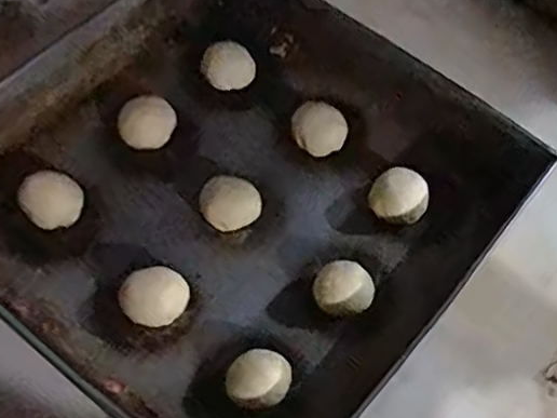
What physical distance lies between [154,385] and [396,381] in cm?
19.6

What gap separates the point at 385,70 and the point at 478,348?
301 millimetres

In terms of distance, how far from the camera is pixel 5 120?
0.619 metres

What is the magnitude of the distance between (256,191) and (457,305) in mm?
211

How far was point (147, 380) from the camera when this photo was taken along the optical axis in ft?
1.721

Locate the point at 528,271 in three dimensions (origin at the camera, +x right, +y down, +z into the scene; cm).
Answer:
(22.2, 5.5, 54.8)

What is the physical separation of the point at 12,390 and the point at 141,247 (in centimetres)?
17.3

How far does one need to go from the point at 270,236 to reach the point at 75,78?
9.25 inches

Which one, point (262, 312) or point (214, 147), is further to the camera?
point (214, 147)

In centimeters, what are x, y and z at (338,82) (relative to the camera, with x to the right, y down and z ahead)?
(6.4, -12.5, 68.4)

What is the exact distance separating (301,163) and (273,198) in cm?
5.0

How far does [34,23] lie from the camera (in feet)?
2.426

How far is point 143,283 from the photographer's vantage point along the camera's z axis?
550mm

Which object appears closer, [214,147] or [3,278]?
[3,278]

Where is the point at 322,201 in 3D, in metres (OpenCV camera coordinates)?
(0.043, -0.005, 0.612)

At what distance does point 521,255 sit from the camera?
55.3 centimetres

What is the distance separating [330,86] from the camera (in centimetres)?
68.4

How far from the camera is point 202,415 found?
511 millimetres

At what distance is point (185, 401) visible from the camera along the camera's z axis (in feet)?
1.695

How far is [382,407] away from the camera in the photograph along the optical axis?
0.488m
